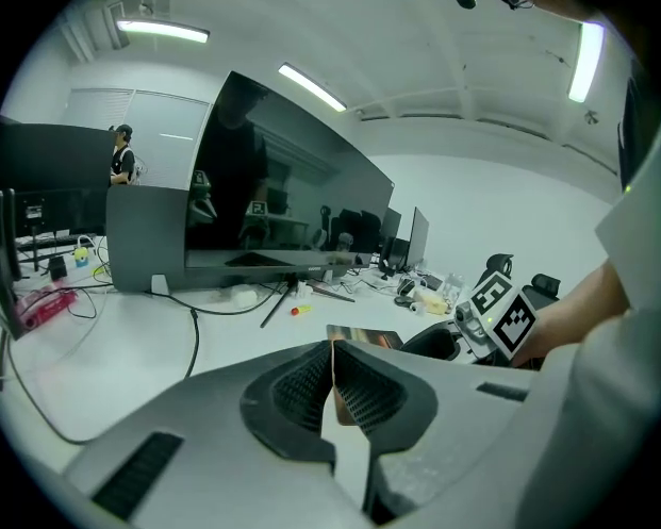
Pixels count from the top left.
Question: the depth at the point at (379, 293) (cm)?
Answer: 68.7 centimeters

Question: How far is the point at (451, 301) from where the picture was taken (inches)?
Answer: 23.9 inches

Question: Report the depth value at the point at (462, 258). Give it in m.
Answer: 1.888 meters

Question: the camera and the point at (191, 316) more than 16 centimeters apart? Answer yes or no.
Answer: yes

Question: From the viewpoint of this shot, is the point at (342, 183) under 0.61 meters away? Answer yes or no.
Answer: yes

